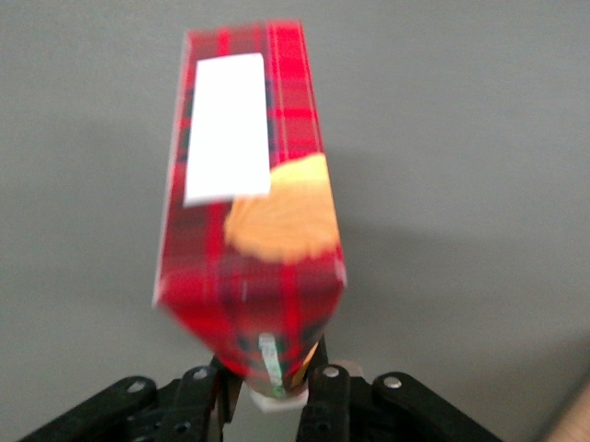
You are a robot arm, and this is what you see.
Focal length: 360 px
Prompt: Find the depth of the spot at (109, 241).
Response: 12.6 in.

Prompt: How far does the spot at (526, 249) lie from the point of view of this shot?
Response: Its depth is about 13.5 in.

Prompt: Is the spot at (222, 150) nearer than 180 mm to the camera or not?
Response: Yes

